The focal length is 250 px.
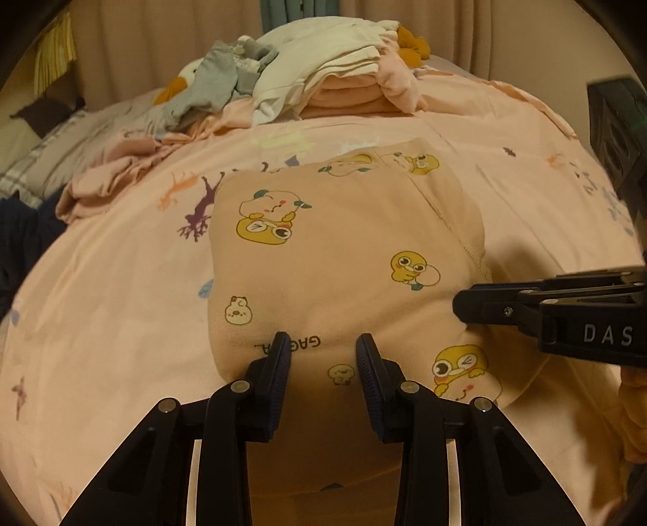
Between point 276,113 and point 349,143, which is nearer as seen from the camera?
point 349,143

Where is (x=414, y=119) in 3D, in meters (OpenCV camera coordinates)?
(0.144, -0.248, 0.317)

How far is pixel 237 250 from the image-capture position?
0.13 metres

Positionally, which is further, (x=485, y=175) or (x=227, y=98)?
(x=227, y=98)

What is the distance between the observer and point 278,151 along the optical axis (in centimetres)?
28.0

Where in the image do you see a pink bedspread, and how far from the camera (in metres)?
(113,315), 0.147 metres

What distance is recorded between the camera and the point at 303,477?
8.1 cm

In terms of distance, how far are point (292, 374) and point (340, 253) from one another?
67mm

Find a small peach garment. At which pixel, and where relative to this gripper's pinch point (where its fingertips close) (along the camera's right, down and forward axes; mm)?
[335,259], offset (7, -44, 2)

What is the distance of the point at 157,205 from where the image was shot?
0.24m

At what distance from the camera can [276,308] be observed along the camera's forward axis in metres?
0.12

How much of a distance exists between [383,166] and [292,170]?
0.07 meters

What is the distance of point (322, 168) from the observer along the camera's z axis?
17.8 centimetres

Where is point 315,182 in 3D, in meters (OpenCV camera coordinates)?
(-0.005, -0.065, 0.163)

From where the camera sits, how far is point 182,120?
0.34 m

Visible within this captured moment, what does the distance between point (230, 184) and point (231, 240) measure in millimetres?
69

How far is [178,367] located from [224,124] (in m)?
0.40

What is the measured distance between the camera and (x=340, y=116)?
0.34 metres

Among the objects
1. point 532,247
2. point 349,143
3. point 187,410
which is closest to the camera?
point 187,410
